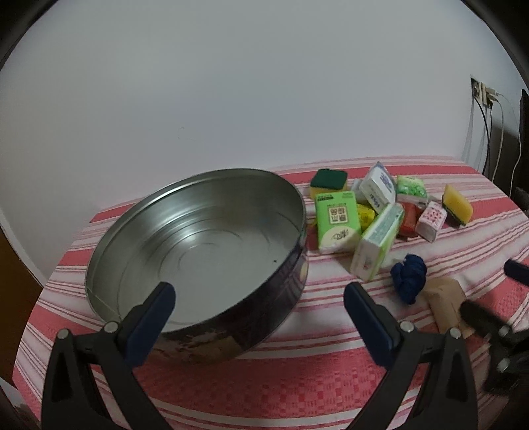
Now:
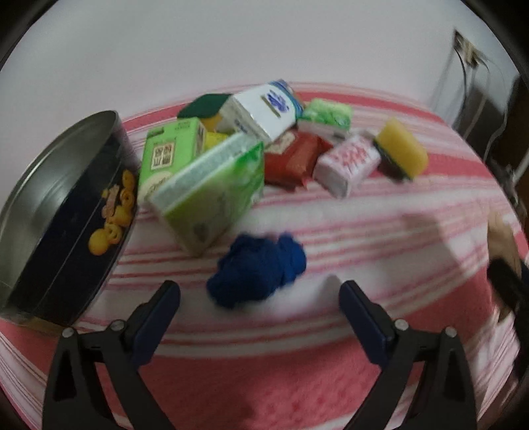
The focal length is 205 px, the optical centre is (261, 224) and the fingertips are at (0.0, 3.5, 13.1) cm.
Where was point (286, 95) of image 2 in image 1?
[386, 174]
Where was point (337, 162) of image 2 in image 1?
[429, 220]
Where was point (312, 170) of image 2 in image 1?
[415, 226]
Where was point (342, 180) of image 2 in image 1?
[433, 231]
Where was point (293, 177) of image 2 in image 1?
[409, 231]
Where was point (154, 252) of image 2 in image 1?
[335, 281]
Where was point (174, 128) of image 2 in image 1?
[341, 197]
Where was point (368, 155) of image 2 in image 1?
[441, 214]
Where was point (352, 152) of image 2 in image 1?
[434, 213]
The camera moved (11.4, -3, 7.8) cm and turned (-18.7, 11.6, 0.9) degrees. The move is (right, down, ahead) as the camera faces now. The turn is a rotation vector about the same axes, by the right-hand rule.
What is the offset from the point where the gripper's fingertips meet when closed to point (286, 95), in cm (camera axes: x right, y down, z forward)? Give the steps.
In image 1: (386, 174)
Lens distortion: too large to triangulate
Estimated depth ≈ 18.8 cm
Right of the camera ≈ 2.7 cm
Down from the camera ≈ -13.9 cm
From the fingertips = (right, down, depth) - fingertips = (2.7, -13.9, 18.8) - (0.0, 3.5, 13.1) = (2.7, -17.4, 5.7) cm
Would the fingertips close on that exact spot? no
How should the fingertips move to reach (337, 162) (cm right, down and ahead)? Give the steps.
In image 1: (429, 220)
Lens distortion: too large to triangulate
Estimated depth ≈ 14.9 cm
Right of the camera ≈ 6.0 cm
Down from the camera ≈ -4.9 cm
From the fingertips = (right, down, depth) - fingertips = (6.0, -4.9, 14.9) - (0.0, 3.5, 13.1) = (6.0, -8.4, 1.8) cm
Would the fingertips close on that exact spot? no
